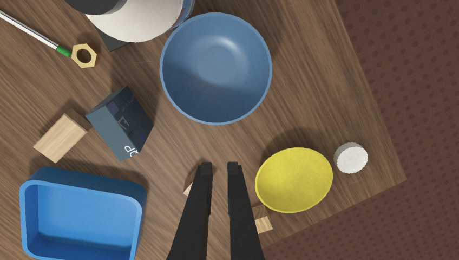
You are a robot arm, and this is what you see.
Question: What lateral correction lines the TCP up with the pencil at [35, 34]? Reply in plain English.
Answer: Approximately 210 mm to the left.

Question: What lateral correction lines the TCP up with the bowl at [293, 180]? Reply in plain English.
Answer: Approximately 103 mm to the right.

Question: What lateral correction lines the TCP up with the nut at [80, 58]? Reply in plain English.
Answer: Approximately 166 mm to the left.

Question: What lateral correction lines the TCP up with the block at [262, 219]? Reply in plain English.
Answer: Approximately 55 mm to the right.

Question: What lateral correction lines the TCP up with the spot at pixel [138, 34]? Reply in plain English.
Answer: Approximately 54 mm to the left.

Question: What lateral correction lines the TCP up with the block at [63, 135]? Reply in plain English.
Answer: Approximately 201 mm to the left.

Question: Would the tool's pointing direction hit within 23 mm of the bowl at [215, 68]? True or false?
Answer: True

